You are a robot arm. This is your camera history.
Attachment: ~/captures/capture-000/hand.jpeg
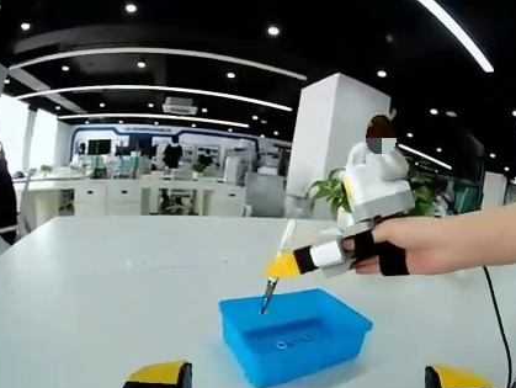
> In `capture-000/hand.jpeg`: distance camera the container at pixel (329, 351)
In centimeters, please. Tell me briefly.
Depth: 24.9 centimeters.
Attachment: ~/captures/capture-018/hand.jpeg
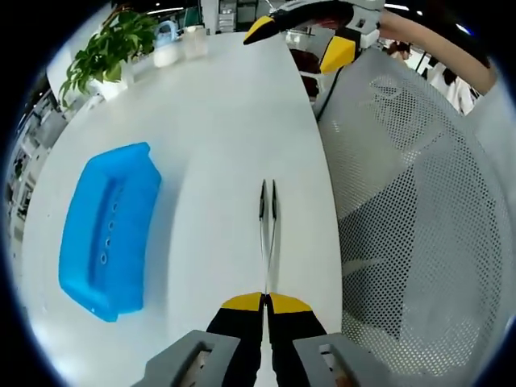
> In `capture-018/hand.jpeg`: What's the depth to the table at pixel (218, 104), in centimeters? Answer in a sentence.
It's roughly 24.0 centimeters from the lens.
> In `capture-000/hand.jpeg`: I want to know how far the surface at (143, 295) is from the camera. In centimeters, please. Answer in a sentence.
It's roughly 40.3 centimeters from the lens.
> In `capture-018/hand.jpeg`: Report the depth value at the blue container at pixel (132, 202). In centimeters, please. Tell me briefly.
Depth: 11.9 centimeters.
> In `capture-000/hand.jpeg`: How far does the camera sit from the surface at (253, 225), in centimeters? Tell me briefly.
About 105.5 centimeters.
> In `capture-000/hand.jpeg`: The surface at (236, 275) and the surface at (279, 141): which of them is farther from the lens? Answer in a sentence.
The surface at (279, 141) lies farther out.
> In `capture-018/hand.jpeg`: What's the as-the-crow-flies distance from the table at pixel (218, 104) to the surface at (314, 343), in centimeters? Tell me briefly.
Straight line: 31.8 centimeters.
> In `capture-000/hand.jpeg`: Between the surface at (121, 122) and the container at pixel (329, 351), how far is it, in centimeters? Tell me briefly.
Estimated: 608.3 centimeters.
